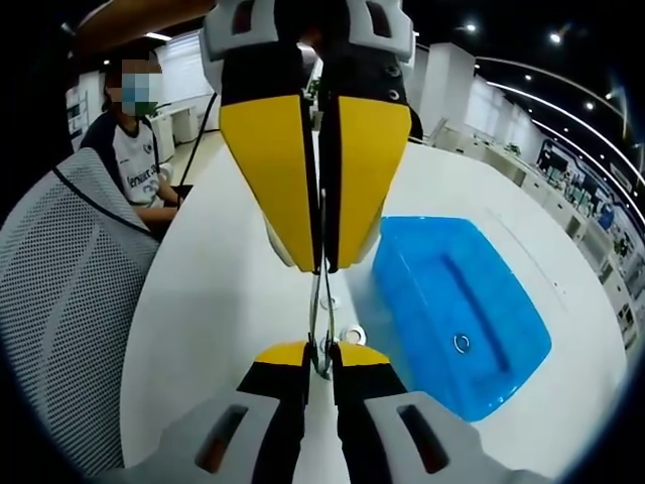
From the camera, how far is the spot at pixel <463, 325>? ~6.2 inches
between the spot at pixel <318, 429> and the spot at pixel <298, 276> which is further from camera the spot at pixel <298, 276>
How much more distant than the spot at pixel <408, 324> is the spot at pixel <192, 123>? ~108.2 inches
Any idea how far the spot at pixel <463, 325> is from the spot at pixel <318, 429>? ~5.9 inches
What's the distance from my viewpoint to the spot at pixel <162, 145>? ~86.1 inches
